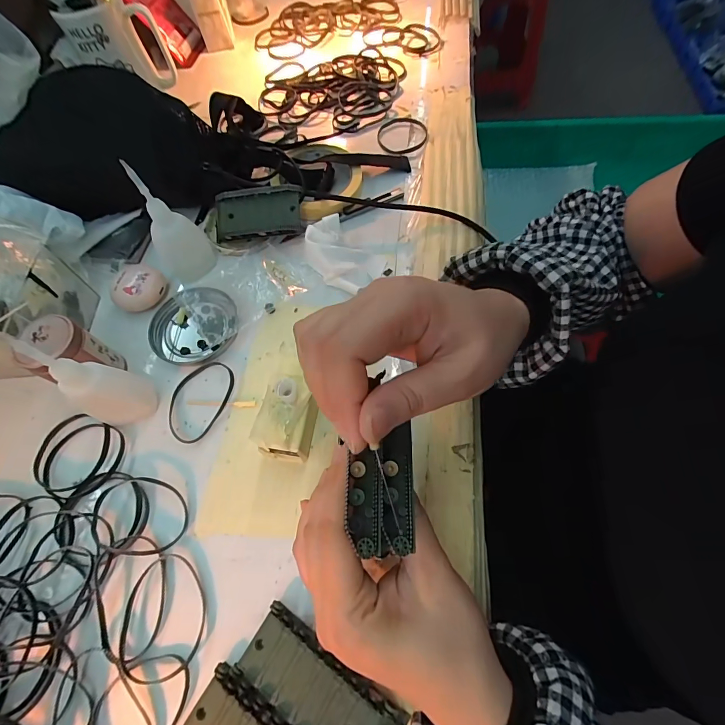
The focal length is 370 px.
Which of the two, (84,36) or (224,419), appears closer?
(224,419)

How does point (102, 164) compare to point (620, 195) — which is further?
point (102, 164)

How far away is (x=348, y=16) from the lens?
1.926 ft

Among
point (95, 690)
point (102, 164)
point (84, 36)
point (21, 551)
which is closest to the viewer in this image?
point (95, 690)

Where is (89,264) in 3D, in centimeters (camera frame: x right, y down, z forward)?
(-27.5, -9.8, 36.6)

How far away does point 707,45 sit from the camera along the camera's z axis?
173.5 cm

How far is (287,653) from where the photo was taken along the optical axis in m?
0.22

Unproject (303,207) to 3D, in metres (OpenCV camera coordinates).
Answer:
(-0.061, -0.161, 0.377)

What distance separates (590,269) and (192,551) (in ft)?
1.11

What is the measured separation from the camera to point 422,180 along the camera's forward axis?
15.81 inches

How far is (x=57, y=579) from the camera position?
25.3 cm

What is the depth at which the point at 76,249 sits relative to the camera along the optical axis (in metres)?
0.37

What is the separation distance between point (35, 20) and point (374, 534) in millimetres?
631

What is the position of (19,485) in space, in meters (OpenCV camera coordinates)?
(-0.268, 0.096, 0.286)

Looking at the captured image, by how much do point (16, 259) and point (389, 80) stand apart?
1.561ft

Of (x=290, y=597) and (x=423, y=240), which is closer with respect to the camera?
(x=290, y=597)

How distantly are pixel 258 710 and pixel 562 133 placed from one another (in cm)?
90.4

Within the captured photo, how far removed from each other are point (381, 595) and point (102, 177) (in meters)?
0.45

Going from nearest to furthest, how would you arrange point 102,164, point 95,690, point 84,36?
point 95,690 < point 102,164 < point 84,36

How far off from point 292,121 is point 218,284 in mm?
270

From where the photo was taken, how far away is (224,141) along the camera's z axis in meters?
0.37

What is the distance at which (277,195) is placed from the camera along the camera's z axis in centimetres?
35.4

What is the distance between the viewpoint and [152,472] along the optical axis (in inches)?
11.23
